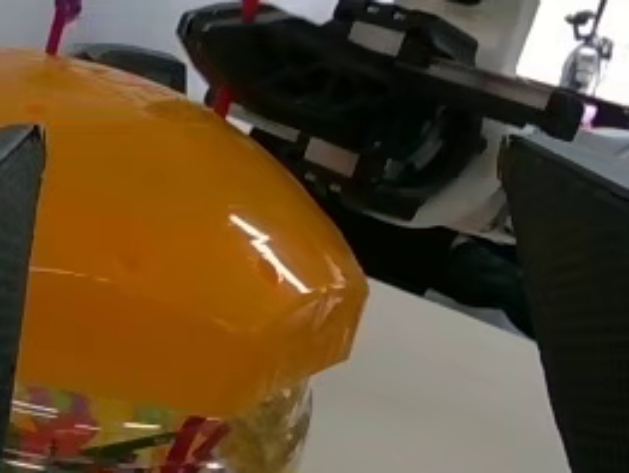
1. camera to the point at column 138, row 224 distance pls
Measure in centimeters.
Somewhere near 15.8 cm.
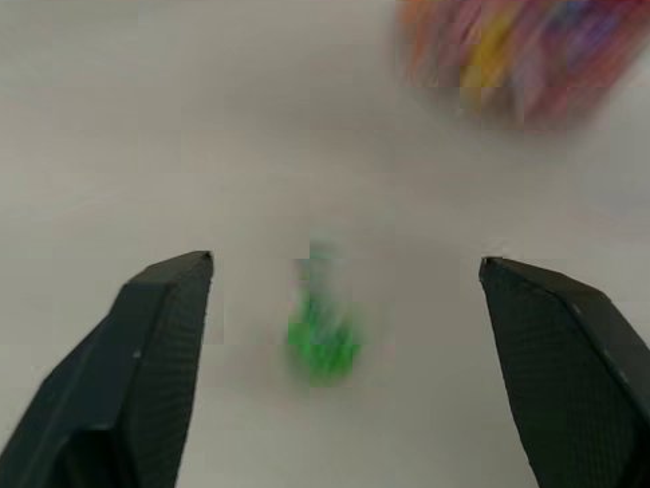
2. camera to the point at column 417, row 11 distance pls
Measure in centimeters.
Somewhere near 26.0 cm.
